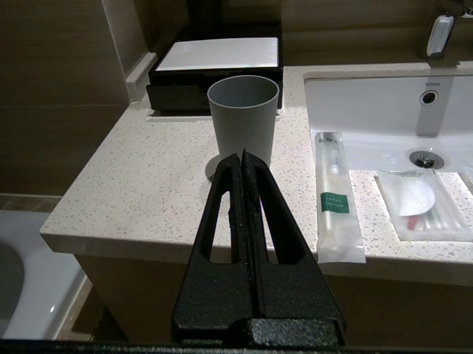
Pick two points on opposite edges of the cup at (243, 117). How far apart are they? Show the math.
True span ≈ 7.0 cm
Endpoints: (210, 113), (275, 122)
Span in the image = sqrt((275 - 210)^2 + (122 - 113)^2) = 66 px
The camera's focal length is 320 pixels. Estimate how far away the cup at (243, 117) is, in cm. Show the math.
Depth = focal length * true span / span in the image = 320 * 7.0 / 66 = 33.9 cm
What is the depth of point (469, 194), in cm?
35.4
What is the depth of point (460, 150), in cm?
60.6
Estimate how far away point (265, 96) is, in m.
0.372
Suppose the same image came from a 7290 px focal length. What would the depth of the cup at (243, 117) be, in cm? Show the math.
Depth = focal length * true span / span in the image = 7290 * 7.0 / 66 = 773.2 cm
